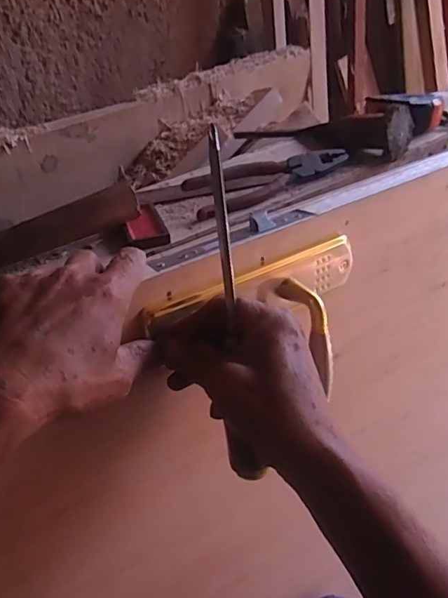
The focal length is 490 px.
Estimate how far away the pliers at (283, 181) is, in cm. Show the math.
Edge pixels: (197, 187), (340, 149)
Real span across the line of sight ~ 16.2 cm
Span in pixels = sqrt((340 - 197)**2 + (187 - 149)**2) = 148 px
Depth = focal length * real span / span in pixels = 490 * 16.2 / 148 = 53.6 cm
